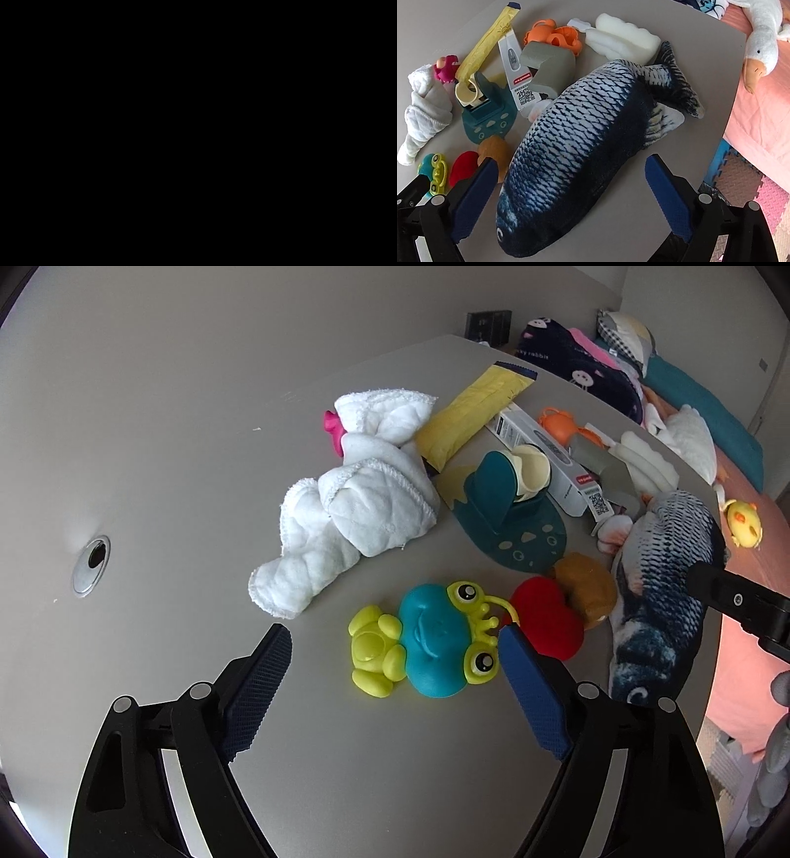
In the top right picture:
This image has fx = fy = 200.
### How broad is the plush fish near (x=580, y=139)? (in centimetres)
It's about 7.1 cm across.

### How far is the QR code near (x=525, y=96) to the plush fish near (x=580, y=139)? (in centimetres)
Close to 9.0 cm.

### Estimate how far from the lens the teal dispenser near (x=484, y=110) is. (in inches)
Roughly 8.4 in.

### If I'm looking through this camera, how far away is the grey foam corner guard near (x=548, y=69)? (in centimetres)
Depth: 19.1 cm.

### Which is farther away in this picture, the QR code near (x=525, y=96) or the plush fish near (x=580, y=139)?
The QR code, by depth.

